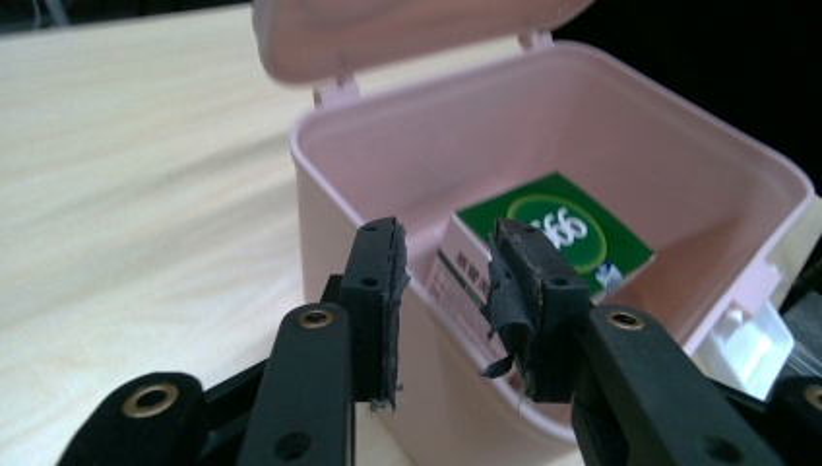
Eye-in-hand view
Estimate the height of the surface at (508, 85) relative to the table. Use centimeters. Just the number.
10.8
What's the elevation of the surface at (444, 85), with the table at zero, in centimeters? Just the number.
12.0
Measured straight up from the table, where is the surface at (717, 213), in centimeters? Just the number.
8.6
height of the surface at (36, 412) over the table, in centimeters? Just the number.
0.0
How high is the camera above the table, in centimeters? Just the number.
23.0
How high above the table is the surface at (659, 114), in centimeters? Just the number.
11.6
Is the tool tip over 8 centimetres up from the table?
yes
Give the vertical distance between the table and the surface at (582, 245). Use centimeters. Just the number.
7.6
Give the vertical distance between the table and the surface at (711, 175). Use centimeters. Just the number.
10.2
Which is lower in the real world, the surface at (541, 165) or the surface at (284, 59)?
surface at (541, 165)
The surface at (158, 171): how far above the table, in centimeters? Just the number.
0.0
